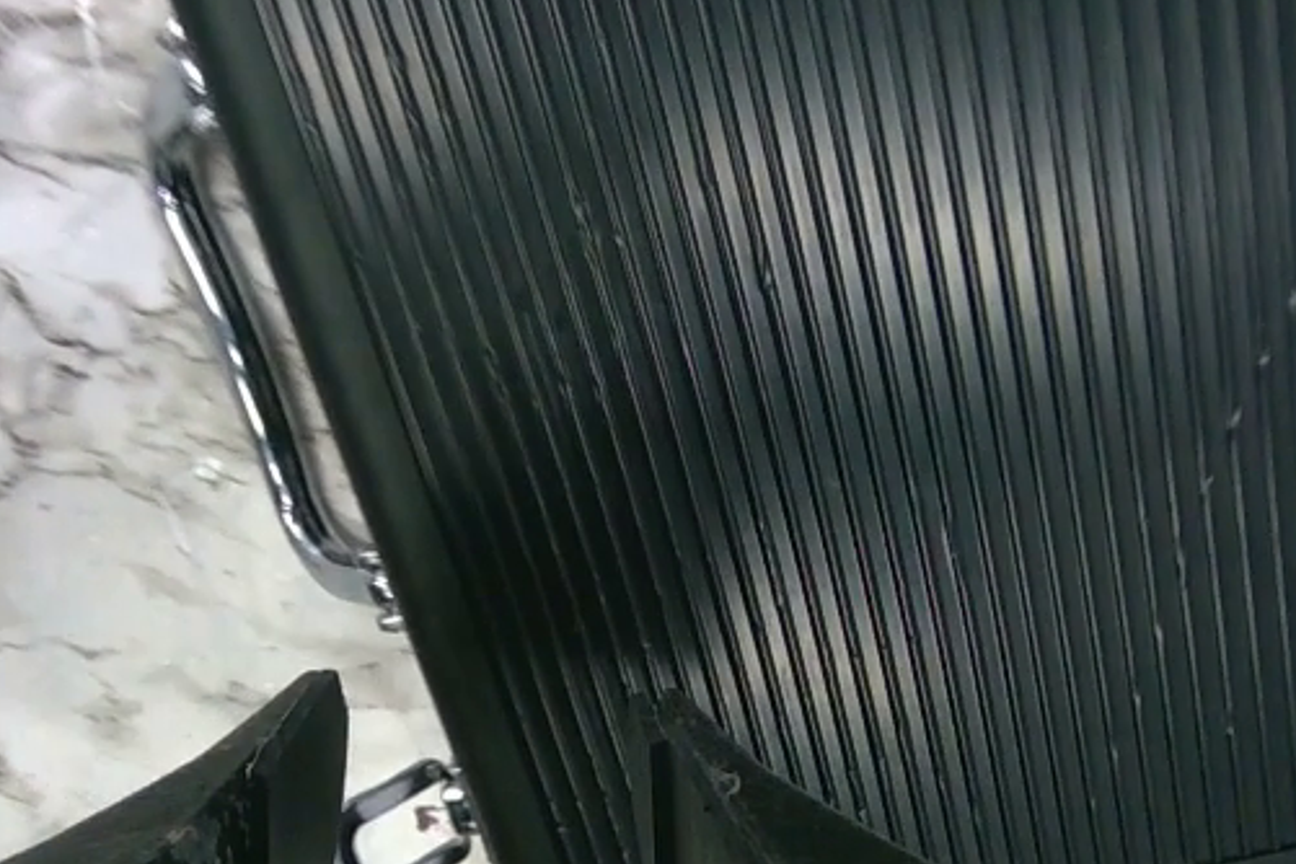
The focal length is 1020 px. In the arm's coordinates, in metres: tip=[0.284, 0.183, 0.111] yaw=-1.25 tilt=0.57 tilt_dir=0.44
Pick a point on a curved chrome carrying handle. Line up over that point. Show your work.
Curved chrome carrying handle: at (179, 128)
Spot straight below the gripper: (512, 634)
Gap right in the picture ≈ -0.074 m
Gap up in the picture ≈ 0.092 m
Picture right, in the arm's axes = (cos(yaw), sin(yaw)) = (cos(-1.25), sin(-1.25)) = (0.315, -0.949)
Picture up, in the arm's axes = (-sin(yaw), cos(yaw)) = (0.949, 0.315)
Move = gap right * picture right + gap up * picture up = -0.074 * (0.315, -0.949) + 0.092 * (0.949, 0.315) = (0.064, 0.099) m
Goal = tip + move = (0.284, 0.183) + (0.064, 0.099) = (0.348, 0.282) m
Distance to move = sqrt(0.064^2 + 0.099^2) = 0.118 m
Lined up already (within 0.02 m)? 0.118 >= 0.02, so no
